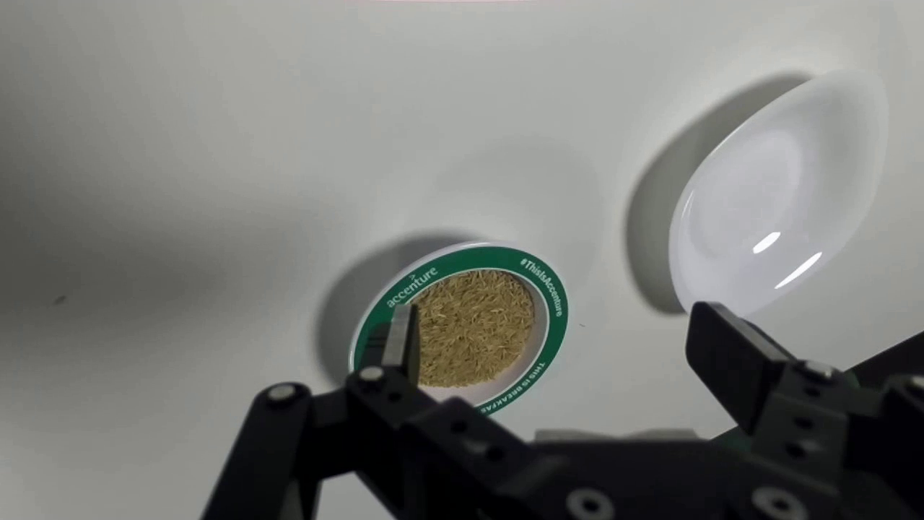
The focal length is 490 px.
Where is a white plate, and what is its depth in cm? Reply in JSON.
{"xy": [774, 201], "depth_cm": 44.9}
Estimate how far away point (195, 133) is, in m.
0.271
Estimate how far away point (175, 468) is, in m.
0.379
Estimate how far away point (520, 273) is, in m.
0.331
